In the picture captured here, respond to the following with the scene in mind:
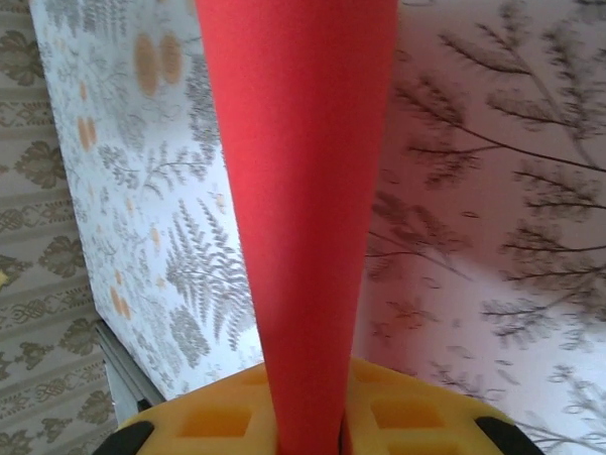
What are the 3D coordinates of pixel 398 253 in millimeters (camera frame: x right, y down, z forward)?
(33, 9, 135)

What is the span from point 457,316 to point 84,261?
0.644m

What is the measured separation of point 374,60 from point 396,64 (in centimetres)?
8.2

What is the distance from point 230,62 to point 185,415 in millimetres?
56

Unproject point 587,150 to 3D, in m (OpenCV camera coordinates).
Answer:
(0.064, -0.017, 0.087)

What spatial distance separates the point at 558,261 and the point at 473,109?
45mm

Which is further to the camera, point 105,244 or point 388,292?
point 105,244

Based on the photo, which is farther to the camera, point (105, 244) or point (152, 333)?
point (105, 244)

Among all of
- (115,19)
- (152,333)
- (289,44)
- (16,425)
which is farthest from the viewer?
(16,425)

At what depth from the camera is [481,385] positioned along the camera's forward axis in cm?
12.1

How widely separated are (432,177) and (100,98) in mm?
338

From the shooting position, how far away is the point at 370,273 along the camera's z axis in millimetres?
147

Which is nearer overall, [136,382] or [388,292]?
[388,292]

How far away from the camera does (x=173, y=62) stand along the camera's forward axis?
0.750 ft

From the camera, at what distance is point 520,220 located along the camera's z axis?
0.101 metres

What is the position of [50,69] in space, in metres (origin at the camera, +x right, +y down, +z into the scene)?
(-0.310, -0.195, 0.481)

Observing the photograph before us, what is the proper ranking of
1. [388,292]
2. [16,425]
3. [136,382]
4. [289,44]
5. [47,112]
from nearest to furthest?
1. [289,44]
2. [388,292]
3. [136,382]
4. [47,112]
5. [16,425]

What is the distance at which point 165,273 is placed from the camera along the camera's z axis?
1.061 ft

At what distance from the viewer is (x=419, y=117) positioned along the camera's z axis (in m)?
0.117

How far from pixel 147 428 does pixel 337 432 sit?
3.0 cm

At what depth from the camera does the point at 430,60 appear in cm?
11.0

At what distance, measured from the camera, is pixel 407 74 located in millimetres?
116

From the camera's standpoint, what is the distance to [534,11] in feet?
0.289
